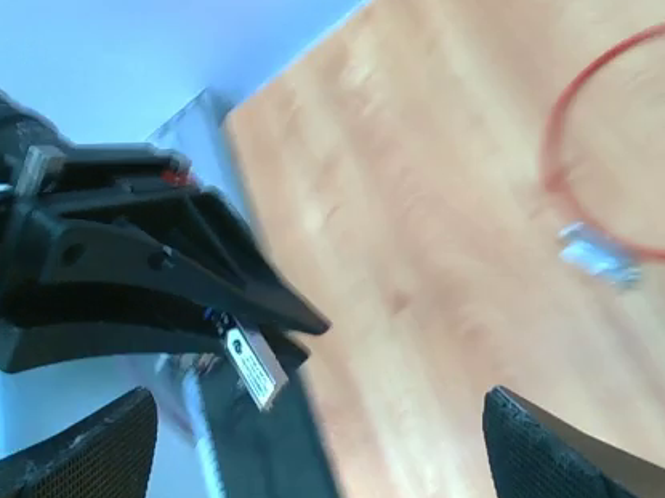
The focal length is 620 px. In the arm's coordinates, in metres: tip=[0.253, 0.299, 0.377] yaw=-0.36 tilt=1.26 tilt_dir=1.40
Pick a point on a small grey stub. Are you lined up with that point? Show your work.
Small grey stub: at (598, 253)
Going straight down, the gripper lands at: (586, 490)
Gap right in the image ≈ 0.034 m
Gap up in the image ≈ 0.176 m
Image right, in the arm's axes = (cos(yaw), sin(yaw)) = (cos(-0.36), sin(-0.36)) = (0.936, -0.352)
Image up, in the arm's axes = (-sin(yaw), cos(yaw)) = (0.352, 0.936)
Move = gap right × image right + gap up × image up = 0.034 × (0.936, -0.352) + 0.176 × (0.352, 0.936) = (0.094, 0.153) m
Goal = tip + move = (0.253, 0.299) + (0.094, 0.153) = (0.347, 0.452) m
Distance to move = √(0.094² + 0.153²) = 0.180 m
Lined up (within 0.02 m)? 0.180 ≥ 0.02, so no
